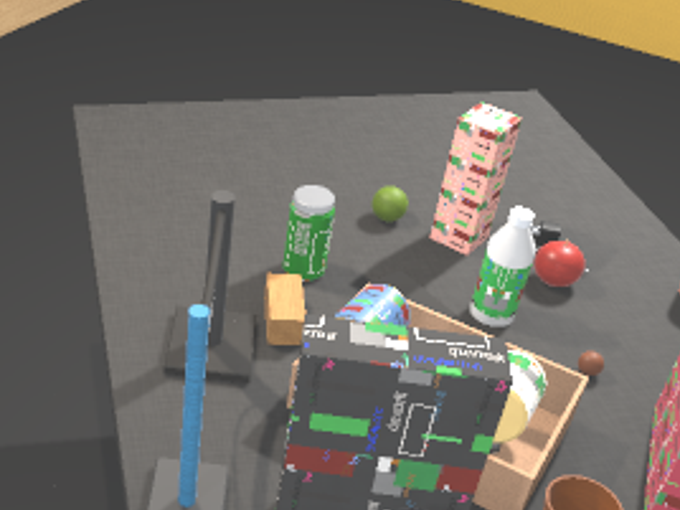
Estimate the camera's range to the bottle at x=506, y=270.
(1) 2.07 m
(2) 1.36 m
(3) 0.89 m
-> 2
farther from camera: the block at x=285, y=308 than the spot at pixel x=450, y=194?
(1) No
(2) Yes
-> 1
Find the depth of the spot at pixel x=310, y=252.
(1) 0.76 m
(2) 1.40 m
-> 2
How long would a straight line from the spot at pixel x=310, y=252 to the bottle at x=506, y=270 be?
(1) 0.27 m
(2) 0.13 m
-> 1
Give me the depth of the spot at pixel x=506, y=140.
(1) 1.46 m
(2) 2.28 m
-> 1
